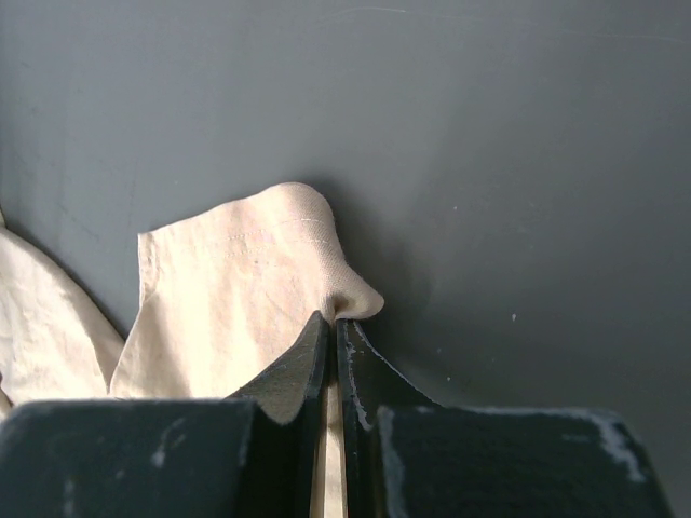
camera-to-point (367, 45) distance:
13.4 cm.
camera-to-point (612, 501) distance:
3.0 cm.
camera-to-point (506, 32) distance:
10.7 cm.
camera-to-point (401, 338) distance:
13.5 cm.
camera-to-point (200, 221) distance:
19.5 cm.
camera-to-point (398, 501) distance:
3.0 cm.
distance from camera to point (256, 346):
17.6 cm.
